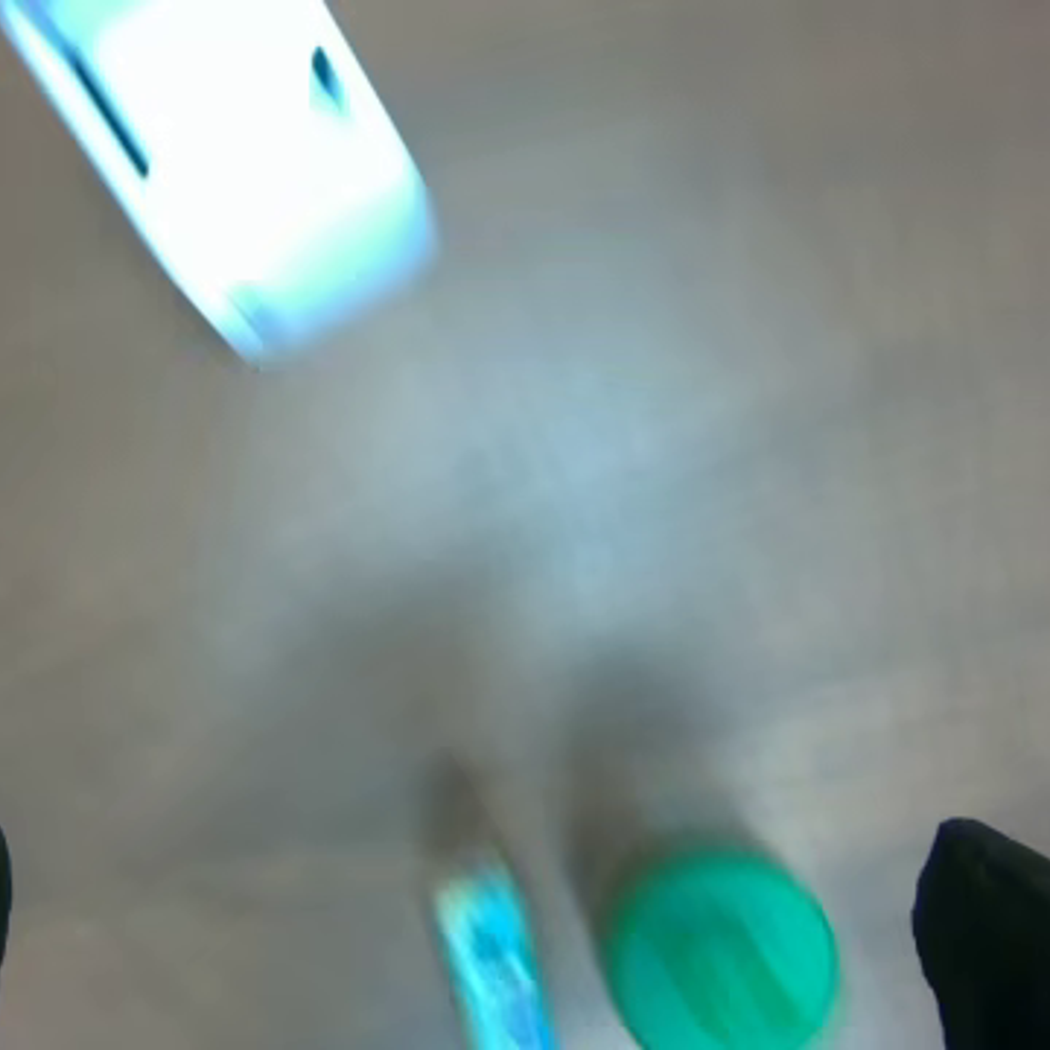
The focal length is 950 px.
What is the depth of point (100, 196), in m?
0.392
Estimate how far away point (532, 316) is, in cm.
38.0
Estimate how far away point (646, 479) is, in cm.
37.2
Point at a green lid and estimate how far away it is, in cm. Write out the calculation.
Pixel: (718, 931)
Edge pixels: (602, 947), (835, 947)
Apparent size = 835 - 602 = 233 px
Real size: about 6.7 cm
Distance = focal length * real size / apparent size = 950 * 6.7 / 233 = 27.3 cm
